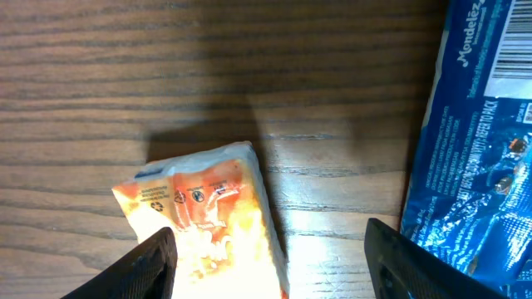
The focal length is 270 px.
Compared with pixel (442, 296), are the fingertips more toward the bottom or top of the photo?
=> top
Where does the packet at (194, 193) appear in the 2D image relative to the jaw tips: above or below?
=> above
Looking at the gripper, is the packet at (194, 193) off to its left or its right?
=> left
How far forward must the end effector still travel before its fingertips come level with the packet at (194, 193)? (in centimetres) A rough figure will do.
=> 1 centimetre
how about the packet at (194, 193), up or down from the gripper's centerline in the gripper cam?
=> up
